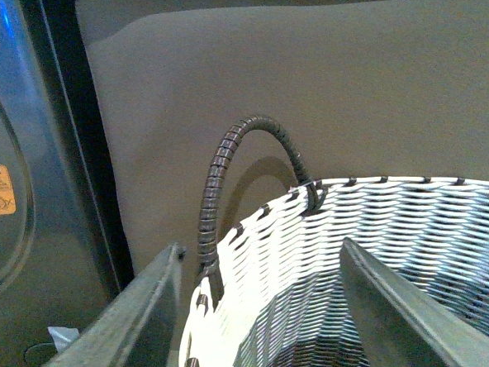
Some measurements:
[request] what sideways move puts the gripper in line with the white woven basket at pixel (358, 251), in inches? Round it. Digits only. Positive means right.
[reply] 1
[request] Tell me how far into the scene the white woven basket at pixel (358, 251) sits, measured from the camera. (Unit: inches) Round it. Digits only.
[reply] 4
